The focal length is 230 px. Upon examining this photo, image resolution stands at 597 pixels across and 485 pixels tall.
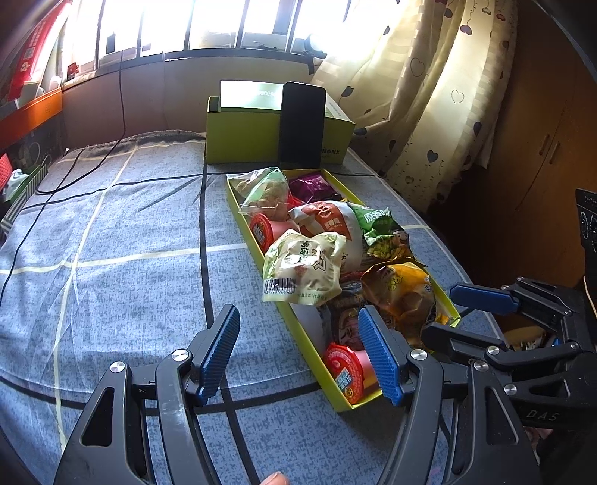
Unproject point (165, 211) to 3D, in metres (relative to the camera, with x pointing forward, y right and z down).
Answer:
(0.258, -0.169, -0.050)

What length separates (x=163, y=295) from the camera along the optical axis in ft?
0.601

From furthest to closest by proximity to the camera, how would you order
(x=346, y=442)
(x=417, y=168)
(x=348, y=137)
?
(x=417, y=168) > (x=348, y=137) > (x=346, y=442)

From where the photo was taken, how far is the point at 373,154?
666 mm

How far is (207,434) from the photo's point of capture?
0.114 meters

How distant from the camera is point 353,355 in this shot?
136 mm

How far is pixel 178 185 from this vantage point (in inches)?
11.65

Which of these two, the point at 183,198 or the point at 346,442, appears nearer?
the point at 346,442

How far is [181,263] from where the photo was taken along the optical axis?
21.1cm

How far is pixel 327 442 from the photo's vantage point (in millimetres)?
125

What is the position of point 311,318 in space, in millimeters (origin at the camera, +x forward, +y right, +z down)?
(186, 12, 56)

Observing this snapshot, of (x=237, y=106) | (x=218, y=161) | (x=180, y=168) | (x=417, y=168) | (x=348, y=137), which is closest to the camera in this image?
(x=237, y=106)

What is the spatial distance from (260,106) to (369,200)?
238 mm

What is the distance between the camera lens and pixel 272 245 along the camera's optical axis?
0.200m

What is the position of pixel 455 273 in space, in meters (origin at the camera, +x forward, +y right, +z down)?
(0.274, 0.229, 0.033)

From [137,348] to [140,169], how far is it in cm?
31.7

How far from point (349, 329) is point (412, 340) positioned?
5.3cm

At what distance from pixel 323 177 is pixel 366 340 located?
28.0cm

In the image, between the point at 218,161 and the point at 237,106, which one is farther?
the point at 218,161

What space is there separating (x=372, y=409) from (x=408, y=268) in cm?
11.9

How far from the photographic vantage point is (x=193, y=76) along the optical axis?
42.8cm

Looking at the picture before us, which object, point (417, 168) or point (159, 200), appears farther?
point (417, 168)
